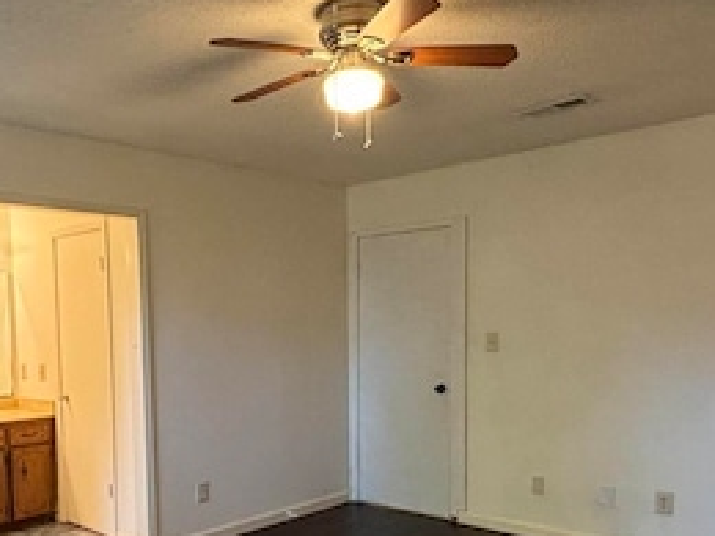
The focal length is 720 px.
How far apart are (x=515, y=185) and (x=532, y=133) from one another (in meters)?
0.53

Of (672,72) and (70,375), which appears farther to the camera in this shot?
(70,375)

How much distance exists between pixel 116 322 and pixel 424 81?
2258 mm

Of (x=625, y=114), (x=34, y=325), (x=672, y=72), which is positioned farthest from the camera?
(x=34, y=325)

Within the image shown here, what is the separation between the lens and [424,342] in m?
5.26

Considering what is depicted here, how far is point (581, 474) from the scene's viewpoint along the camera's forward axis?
4.52 meters

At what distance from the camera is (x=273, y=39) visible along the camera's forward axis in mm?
2769

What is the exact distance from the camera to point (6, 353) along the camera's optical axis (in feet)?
16.9

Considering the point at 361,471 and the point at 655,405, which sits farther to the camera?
the point at 361,471

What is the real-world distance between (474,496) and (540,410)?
2.53 ft

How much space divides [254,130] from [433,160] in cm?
151

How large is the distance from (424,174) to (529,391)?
167cm

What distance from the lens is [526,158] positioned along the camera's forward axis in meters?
4.90

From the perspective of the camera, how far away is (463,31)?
2.84 meters

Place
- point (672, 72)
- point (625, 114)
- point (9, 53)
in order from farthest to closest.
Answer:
point (625, 114) → point (672, 72) → point (9, 53)

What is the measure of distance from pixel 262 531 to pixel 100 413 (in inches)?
53.6

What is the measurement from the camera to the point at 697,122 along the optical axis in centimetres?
433

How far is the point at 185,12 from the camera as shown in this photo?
2.44 metres

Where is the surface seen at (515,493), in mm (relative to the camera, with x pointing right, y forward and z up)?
(993, 4763, -1517)

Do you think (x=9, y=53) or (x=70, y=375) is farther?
(x=70, y=375)

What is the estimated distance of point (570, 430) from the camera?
4.59 m

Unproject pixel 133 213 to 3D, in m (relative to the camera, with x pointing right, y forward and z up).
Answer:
(-1.32, 4.06, 0.30)

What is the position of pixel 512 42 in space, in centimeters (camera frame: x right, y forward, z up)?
(53, 297, 81)
